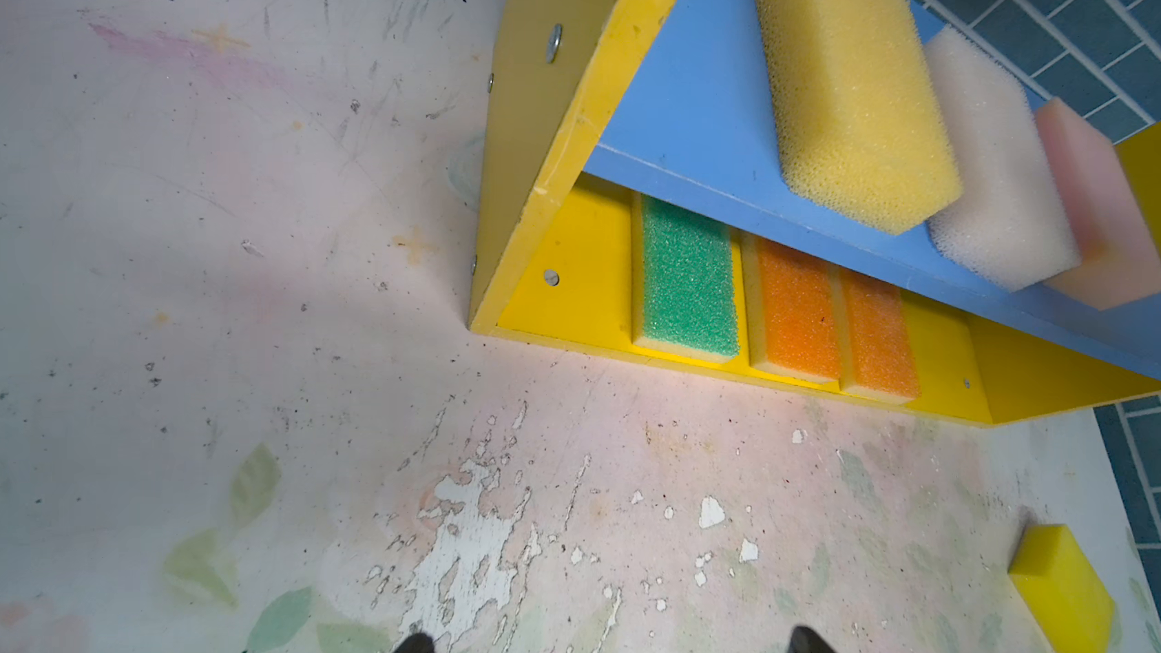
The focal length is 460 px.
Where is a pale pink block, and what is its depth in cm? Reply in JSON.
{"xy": [1117, 276], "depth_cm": 25.2}
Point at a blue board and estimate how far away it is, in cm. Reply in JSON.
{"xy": [686, 147], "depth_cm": 15.8}
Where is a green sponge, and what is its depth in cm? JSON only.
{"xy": [686, 322], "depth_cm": 28.7}
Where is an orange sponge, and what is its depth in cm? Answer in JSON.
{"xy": [787, 279], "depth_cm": 33.9}
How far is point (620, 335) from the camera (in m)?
0.286
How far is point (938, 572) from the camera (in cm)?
37.8
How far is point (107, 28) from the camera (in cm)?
22.3
